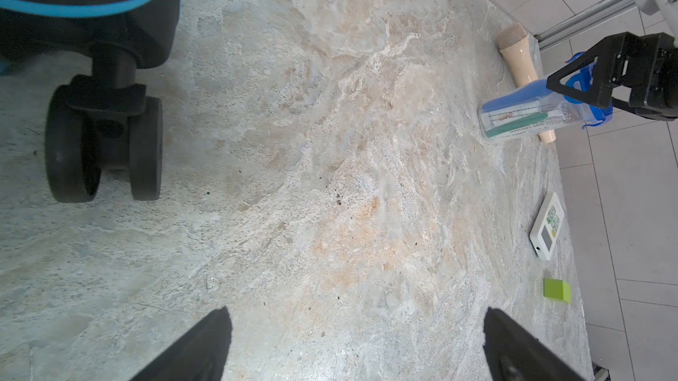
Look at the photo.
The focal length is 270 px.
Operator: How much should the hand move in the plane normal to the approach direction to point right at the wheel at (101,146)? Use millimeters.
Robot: It's 131 millimeters to the left and 34 millimeters up in the gripper's frame.
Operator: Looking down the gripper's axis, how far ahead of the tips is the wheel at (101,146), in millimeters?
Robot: Close to 69 millimeters.
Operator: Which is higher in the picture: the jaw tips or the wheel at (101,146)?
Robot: The wheel at (101,146) is higher in the picture.
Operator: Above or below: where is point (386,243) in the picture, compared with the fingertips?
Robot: In the picture, point (386,243) is above the fingertips.
